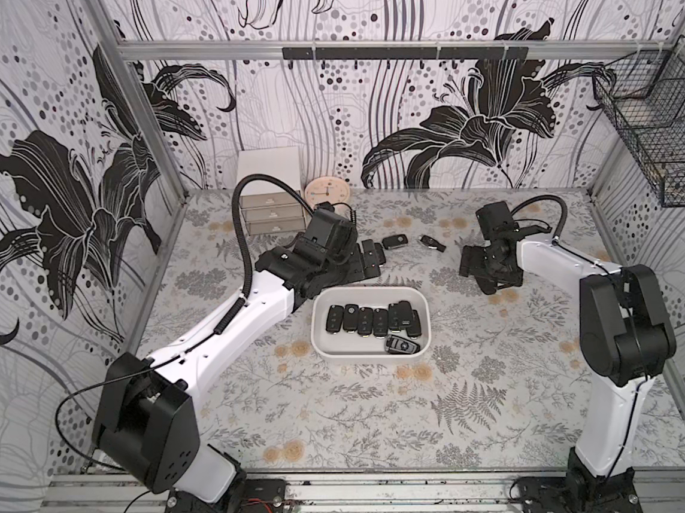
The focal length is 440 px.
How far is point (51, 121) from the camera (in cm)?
76.0
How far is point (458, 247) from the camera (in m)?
1.11
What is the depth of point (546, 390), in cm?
87.8
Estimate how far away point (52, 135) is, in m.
0.77
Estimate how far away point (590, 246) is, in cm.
110.8
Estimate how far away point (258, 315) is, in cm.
52.0
